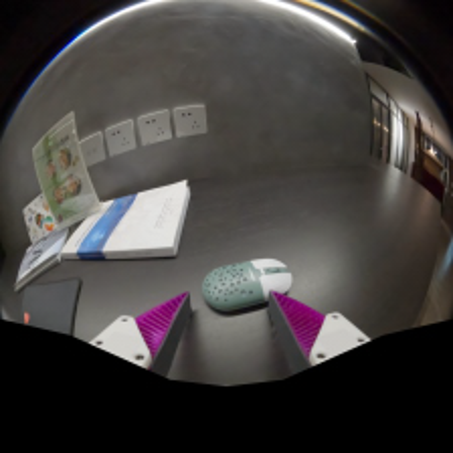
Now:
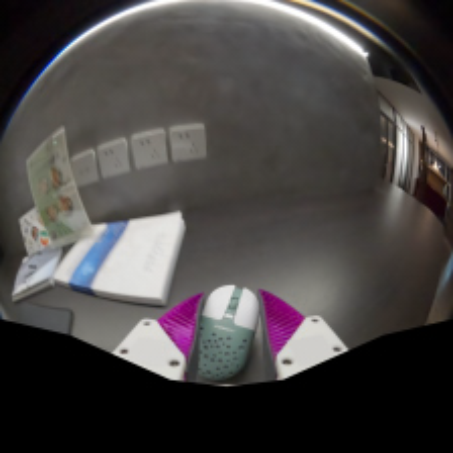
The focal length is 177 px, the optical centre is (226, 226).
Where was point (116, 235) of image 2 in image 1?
[124, 206]
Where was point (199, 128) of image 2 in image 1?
[200, 107]
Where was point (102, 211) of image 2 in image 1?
[109, 188]
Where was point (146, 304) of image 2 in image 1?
[158, 257]
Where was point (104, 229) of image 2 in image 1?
[112, 204]
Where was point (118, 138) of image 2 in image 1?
[125, 119]
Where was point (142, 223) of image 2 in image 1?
[150, 193]
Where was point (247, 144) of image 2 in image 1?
[244, 121]
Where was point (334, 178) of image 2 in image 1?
[327, 153]
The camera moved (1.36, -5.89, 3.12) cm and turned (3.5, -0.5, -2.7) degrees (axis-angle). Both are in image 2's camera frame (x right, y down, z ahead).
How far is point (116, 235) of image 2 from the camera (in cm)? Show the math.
In image 1: (124, 206)
Lens distortion: too large to triangulate
Depth ~ 35.6 cm
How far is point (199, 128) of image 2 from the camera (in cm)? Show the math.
In image 1: (200, 107)
Lens distortion: too large to triangulate
Depth ~ 39.3 cm
